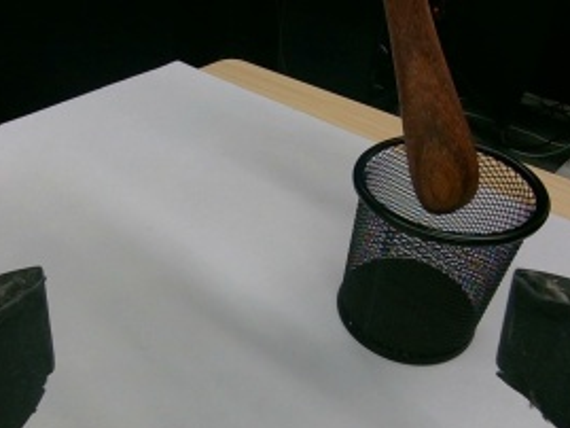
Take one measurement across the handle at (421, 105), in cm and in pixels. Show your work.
Physical span: about 2.2 cm
Opposite edges: (401, 109), (456, 100)
Span in the image = sqrt((456 - 401)^2 + (109 - 100)^2) = 56 px
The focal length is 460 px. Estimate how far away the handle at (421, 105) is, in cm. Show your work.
Depth = focal length * physical span / span in the image = 460 * 2.2 / 56 = 18.1 cm
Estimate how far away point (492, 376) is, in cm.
25.5
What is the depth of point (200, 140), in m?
0.449
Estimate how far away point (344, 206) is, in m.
0.370
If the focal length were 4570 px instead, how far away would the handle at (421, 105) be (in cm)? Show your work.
Depth = focal length * physical span / span in the image = 4570 * 2.2 / 56 = 179.5 cm
